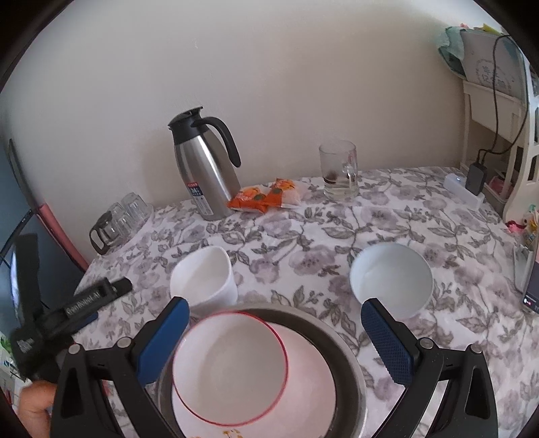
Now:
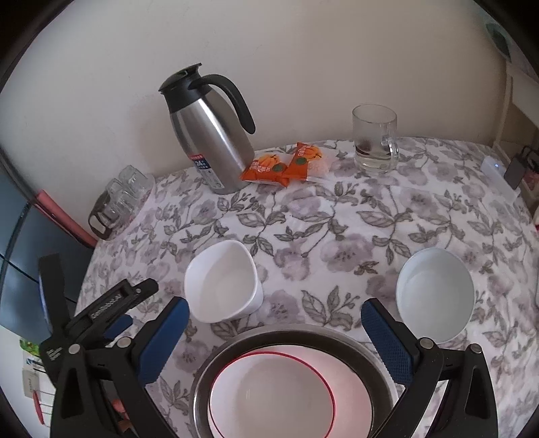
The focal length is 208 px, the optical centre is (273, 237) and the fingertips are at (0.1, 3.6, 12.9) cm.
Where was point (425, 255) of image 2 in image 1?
[378, 250]
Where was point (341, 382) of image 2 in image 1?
[303, 356]
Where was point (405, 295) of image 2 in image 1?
[362, 286]
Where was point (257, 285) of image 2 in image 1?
[232, 282]
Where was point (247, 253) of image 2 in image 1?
[225, 253]
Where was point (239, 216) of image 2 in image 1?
[223, 235]
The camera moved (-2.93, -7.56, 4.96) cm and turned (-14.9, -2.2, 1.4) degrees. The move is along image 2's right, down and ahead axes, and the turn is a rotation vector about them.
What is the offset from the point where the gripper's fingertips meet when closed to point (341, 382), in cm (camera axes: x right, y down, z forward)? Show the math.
In image 1: (303, 356)
Lens distortion: too large to triangulate
Depth by eye ≈ 16.3 cm
Right of the camera ≈ 6.9 cm
Down from the camera ≈ 14.5 cm
Offset = (right, down, depth) - fingertips = (6.9, 14.5, 16.3) - (0.1, 3.6, 12.9) = (6.8, 10.9, 3.4) cm
Would the fingertips close on that exact spot? no
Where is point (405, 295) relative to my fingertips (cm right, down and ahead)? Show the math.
In image 1: (362, 286)
Lens distortion: too large to triangulate
Depth by eye ≈ 20.8 cm
Right of the camera ≈ 16.1 cm
Down from the camera ≈ 7.0 cm
Offset = (right, down, depth) - fingertips = (16.1, 7.0, 20.8) - (0.1, 3.6, 12.9) = (16.0, 3.4, 7.9) cm
Would the fingertips close on that exact spot? no
